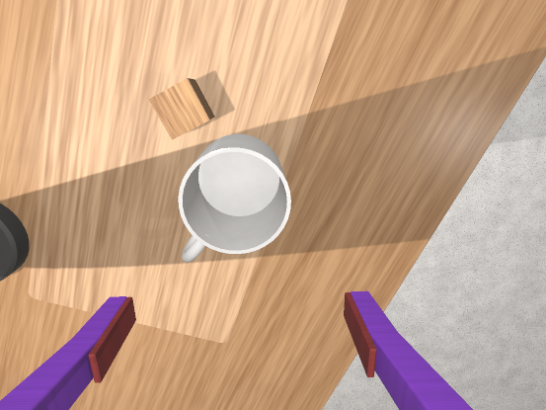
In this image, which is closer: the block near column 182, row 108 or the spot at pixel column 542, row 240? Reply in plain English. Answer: That would be the block near column 182, row 108.
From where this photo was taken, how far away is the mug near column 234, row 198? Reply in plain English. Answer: Estimated at 12 inches.
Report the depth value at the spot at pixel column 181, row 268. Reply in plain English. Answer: About 13 inches from the camera.
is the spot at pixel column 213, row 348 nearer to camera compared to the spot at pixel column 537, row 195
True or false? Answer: True.
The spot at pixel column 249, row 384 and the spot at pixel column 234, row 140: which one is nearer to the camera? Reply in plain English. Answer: The spot at pixel column 234, row 140 is nearer the lens.
